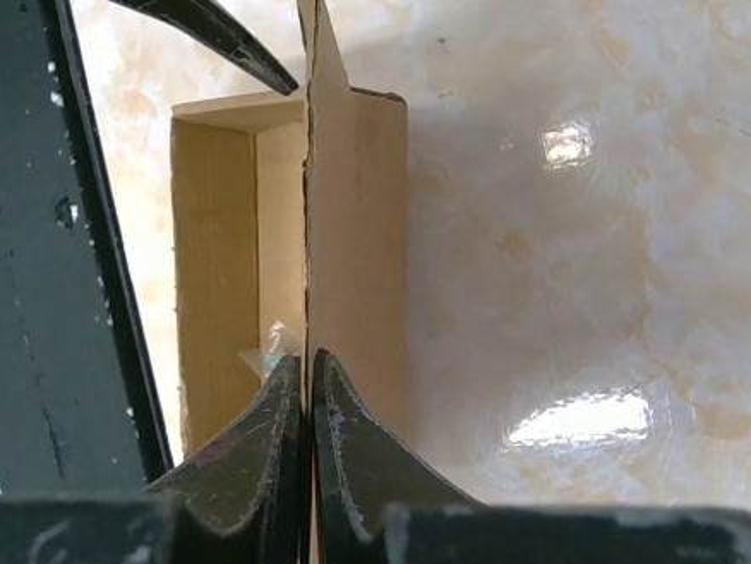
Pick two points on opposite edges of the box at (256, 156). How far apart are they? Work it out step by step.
Physical size ≈ 10.4 cm
Endpoints: (171, 158), (404, 153)
Size in the image = √((404 - 171)² + (158 - 153)²) = 233 px
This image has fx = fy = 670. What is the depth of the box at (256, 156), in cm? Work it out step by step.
Depth = focal length × physical size / size in the image = 670 × 10.4 / 233 = 29.9 cm
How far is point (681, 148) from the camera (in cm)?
26.8
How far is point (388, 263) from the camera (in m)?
0.280
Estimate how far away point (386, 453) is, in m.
0.092
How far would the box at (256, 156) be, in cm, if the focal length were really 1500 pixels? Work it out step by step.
Depth = focal length × physical size / size in the image = 1500 × 10.4 / 233 = 67.0 cm
